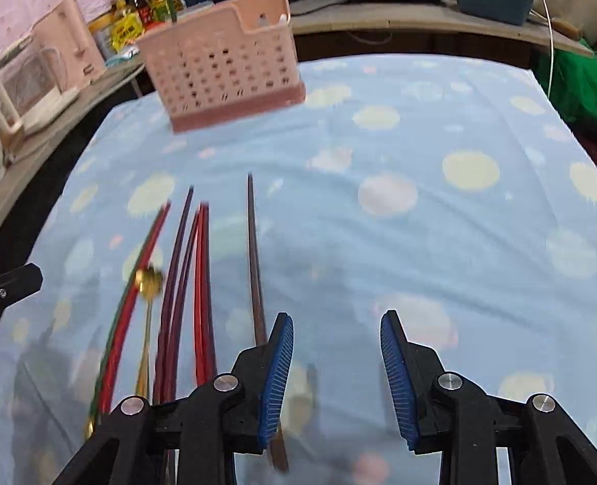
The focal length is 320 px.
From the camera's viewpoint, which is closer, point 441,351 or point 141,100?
point 441,351

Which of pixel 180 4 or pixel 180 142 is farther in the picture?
pixel 180 4

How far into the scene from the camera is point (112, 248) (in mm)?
280

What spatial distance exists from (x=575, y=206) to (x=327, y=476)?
0.903ft

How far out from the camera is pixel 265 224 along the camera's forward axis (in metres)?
0.250

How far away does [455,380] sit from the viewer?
70 millimetres

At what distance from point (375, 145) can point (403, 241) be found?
11.6cm

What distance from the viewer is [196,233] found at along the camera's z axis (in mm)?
262

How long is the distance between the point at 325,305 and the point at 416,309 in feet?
0.185

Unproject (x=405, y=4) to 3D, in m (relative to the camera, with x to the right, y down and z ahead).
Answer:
(0.245, -0.596, 0.598)

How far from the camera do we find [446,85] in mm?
342

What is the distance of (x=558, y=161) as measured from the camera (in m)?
0.227

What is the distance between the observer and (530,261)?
176 millimetres

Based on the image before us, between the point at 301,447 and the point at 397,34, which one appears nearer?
the point at 301,447

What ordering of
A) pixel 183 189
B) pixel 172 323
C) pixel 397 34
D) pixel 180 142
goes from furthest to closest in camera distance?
pixel 397 34 → pixel 180 142 → pixel 183 189 → pixel 172 323

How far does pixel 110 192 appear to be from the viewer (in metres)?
0.346

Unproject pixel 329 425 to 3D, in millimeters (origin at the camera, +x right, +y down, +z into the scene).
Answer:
(14, 98, 151)

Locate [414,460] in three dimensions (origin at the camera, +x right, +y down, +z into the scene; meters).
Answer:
(0.056, 0.113, 0.128)

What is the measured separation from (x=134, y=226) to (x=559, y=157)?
1.420 feet

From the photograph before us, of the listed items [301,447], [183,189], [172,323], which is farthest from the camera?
[183,189]

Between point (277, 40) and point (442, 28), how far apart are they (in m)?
0.407

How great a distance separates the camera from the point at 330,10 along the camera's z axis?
0.608 m

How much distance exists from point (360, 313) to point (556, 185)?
0.696 feet
